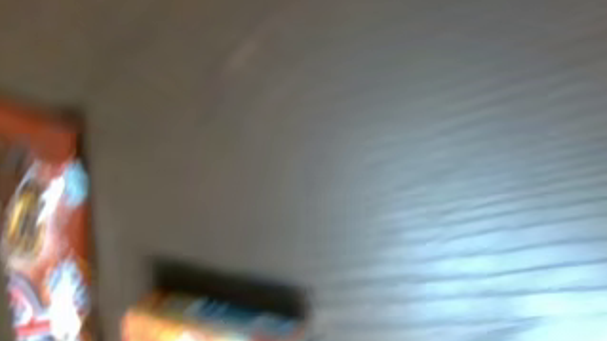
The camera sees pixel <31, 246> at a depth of 27 centimetres.
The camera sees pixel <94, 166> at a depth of 27 centimetres.
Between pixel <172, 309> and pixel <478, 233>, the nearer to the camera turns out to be pixel <478, 233>.
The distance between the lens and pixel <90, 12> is 24 centimetres.
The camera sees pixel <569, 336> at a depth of 23 centimetres.
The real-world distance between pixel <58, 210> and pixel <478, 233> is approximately 17 centimetres.
